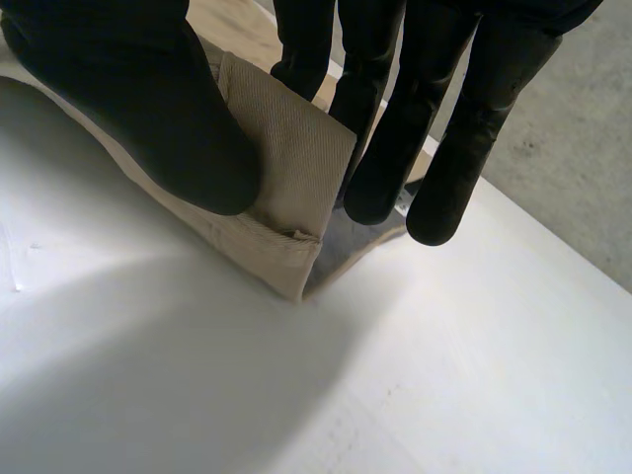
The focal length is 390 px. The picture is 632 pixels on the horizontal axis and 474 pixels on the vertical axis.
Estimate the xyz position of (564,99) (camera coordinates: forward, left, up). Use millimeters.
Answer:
(534, -349, 187)

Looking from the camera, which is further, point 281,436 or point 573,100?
point 573,100

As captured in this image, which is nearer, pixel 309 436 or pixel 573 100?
pixel 309 436

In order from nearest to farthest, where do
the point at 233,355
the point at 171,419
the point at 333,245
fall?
the point at 171,419 < the point at 233,355 < the point at 333,245

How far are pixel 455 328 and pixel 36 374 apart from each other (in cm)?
20.6

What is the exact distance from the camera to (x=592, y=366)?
0.956 feet

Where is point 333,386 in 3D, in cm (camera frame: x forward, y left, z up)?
(15.7, -0.8, -6.2)

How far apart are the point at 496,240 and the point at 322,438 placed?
1.101 feet

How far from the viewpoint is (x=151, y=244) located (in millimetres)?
161

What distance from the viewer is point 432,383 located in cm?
18.8

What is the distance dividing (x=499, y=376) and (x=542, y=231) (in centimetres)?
41.3

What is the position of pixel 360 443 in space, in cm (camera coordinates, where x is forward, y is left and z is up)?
(14.5, -1.8, -7.9)

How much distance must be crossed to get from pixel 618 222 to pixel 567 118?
6.29 inches

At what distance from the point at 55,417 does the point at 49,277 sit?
0.048 metres

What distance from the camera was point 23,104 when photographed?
187mm

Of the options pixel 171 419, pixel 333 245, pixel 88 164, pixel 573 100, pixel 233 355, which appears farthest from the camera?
pixel 573 100

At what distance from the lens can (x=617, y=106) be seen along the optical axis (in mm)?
505

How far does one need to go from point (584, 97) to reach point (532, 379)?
462mm

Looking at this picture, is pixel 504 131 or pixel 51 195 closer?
pixel 51 195

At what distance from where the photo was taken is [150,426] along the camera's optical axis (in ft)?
0.376

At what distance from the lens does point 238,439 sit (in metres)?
0.124

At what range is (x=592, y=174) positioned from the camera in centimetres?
53.5

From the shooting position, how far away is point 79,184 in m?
0.169
